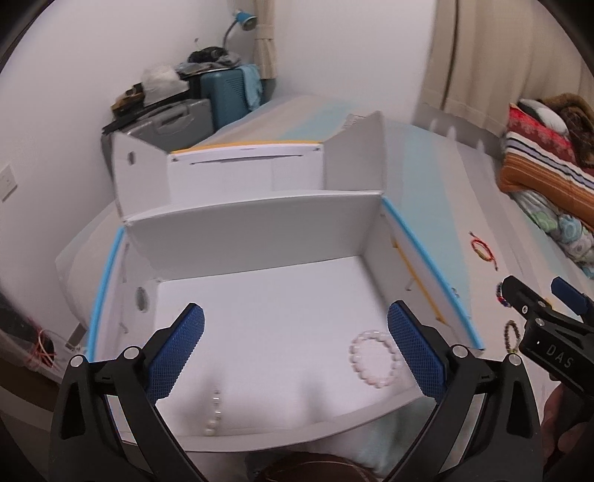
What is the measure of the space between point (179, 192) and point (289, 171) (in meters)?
0.24

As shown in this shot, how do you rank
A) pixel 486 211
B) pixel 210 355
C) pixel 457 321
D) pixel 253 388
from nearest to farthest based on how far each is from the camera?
pixel 457 321
pixel 253 388
pixel 210 355
pixel 486 211

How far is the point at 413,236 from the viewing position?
0.23 metres

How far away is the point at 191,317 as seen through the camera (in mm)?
94

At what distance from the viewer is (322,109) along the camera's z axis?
999 mm

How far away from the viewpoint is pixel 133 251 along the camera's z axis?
236 millimetres

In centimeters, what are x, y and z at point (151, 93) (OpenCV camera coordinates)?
(-54.2, -56.6, 59.1)

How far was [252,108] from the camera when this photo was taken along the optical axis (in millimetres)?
1047

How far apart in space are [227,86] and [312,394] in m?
1.13

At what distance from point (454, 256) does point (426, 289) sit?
0.24 m

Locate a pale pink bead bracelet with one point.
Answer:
[375,362]

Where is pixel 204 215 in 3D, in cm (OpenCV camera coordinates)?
(-10.5, -3.2, 24.8)

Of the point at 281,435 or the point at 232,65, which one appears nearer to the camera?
the point at 281,435

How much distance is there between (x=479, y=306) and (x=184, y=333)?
1.427 ft

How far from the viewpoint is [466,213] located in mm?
510

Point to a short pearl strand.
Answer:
[216,418]

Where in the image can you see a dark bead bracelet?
(511, 334)

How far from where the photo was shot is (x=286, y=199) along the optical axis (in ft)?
0.86

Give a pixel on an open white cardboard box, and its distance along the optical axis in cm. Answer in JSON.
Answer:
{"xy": [260, 207], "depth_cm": 26.1}

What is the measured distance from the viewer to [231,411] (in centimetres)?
19.4

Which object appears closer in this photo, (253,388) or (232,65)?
(253,388)
